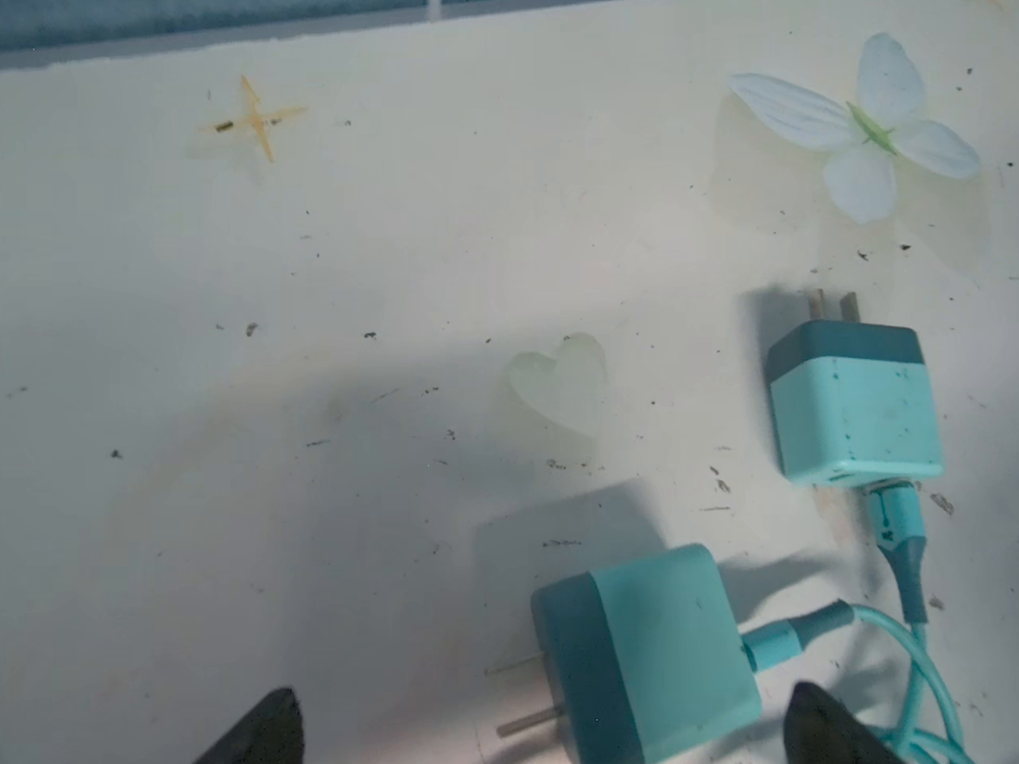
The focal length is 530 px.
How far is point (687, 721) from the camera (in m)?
0.12
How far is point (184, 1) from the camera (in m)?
0.21
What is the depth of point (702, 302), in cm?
19.3
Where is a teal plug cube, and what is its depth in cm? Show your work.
Pixel: (652, 678)
Edges: (553, 691), (736, 628)
Size in the image = sqrt((736 - 553)^2 + (691 - 628)^2) = 194 px
Real size ≈ 4.7 cm
Depth = focal length * real size / size in the image = 530 * 4.7 / 194 = 12.8 cm
